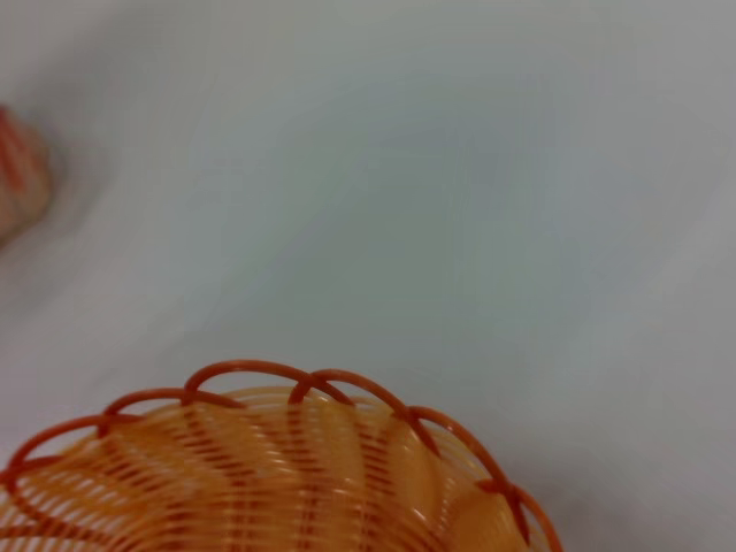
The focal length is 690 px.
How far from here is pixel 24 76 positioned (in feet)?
1.207

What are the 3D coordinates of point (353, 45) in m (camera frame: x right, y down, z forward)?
(-0.010, -0.111, 0.333)

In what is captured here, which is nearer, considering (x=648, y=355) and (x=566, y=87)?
(x=648, y=355)

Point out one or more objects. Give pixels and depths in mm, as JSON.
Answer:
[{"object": "bread", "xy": [17, 173], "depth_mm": 305}]

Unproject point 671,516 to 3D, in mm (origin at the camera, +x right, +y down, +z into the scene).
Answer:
(88, 71, 209)

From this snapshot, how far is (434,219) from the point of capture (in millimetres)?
277

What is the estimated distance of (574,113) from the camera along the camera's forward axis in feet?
0.948

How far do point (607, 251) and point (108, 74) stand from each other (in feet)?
0.851

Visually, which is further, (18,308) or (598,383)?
(18,308)

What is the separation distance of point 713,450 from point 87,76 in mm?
327

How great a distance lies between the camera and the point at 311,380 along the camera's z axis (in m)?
0.248

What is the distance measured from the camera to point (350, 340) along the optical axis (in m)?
0.258

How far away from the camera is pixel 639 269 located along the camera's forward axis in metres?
0.250

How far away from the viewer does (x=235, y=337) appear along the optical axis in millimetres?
268

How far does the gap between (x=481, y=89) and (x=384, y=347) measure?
127 millimetres

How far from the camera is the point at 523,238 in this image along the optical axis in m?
0.265

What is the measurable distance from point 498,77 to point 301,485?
0.192 meters
